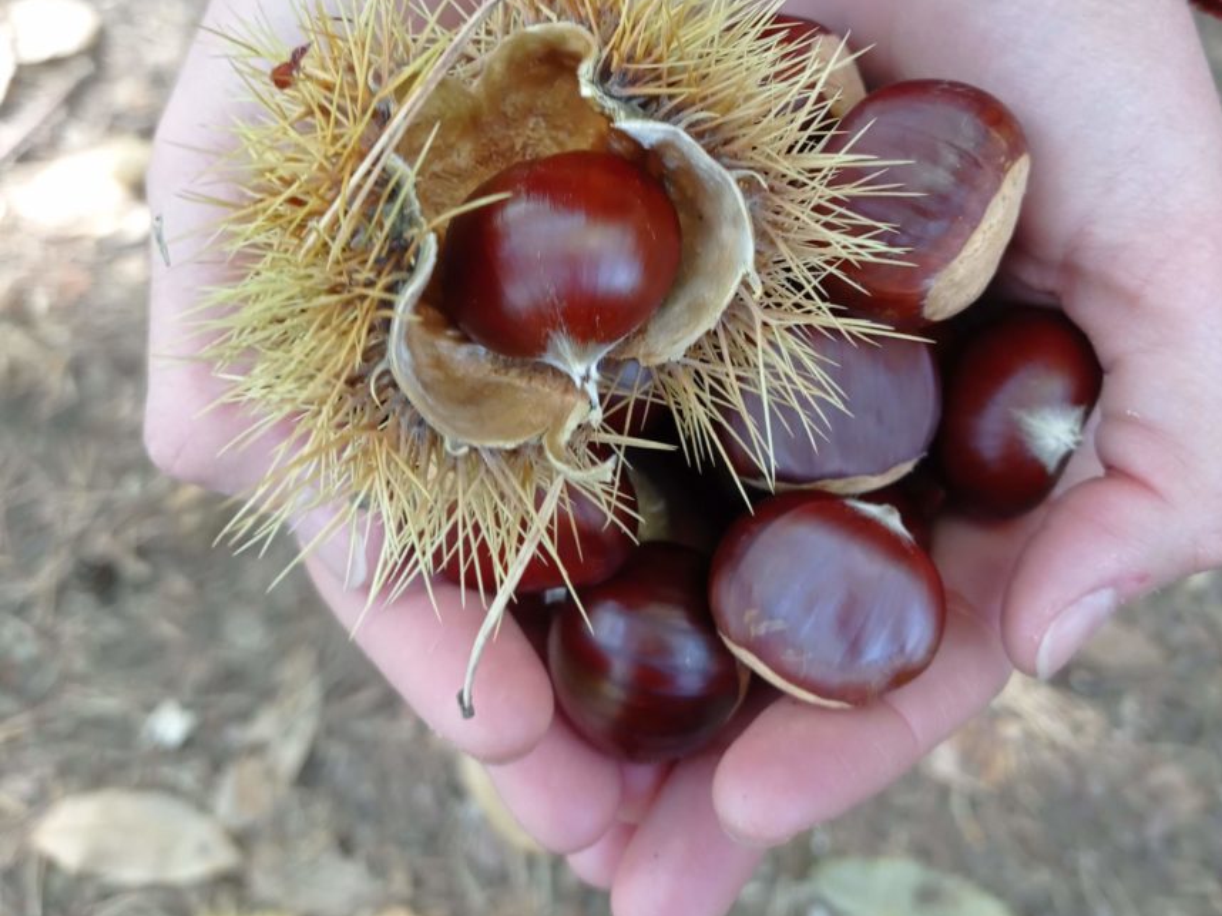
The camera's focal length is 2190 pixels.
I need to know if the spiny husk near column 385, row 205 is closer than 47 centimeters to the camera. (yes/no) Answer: Yes.
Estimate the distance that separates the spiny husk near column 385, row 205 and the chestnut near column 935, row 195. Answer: 78 millimeters.
